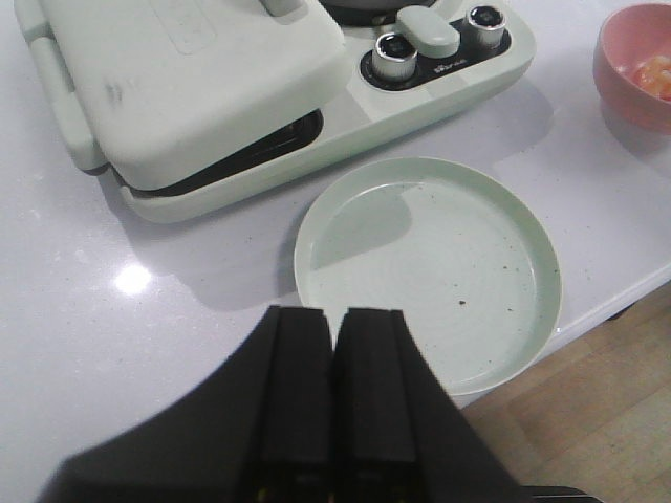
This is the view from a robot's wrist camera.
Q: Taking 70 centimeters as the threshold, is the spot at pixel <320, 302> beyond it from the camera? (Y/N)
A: N.
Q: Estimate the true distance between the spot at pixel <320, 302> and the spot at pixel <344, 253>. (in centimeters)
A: 4.2 centimeters.
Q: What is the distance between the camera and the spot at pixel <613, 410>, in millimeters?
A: 1116 millimeters.
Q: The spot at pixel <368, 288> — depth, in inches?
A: 14.2 inches.
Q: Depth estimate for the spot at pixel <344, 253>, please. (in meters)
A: 0.375 meters.
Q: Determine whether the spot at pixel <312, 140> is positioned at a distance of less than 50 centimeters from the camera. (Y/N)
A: Y.
